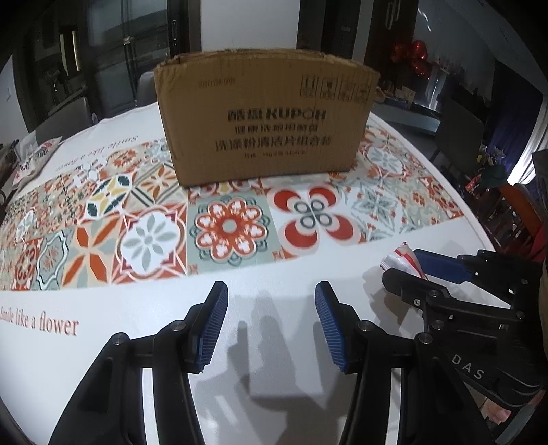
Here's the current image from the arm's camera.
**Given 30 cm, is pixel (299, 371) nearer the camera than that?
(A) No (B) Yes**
(B) Yes

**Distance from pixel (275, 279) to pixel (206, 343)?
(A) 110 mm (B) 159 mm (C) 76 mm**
(A) 110 mm

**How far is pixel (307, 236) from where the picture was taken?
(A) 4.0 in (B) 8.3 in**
(B) 8.3 in

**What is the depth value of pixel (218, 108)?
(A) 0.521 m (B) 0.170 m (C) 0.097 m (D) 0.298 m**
(B) 0.170 m

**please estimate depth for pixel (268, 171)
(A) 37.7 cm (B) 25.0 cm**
(B) 25.0 cm

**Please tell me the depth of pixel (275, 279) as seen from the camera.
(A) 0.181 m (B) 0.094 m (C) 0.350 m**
(A) 0.181 m

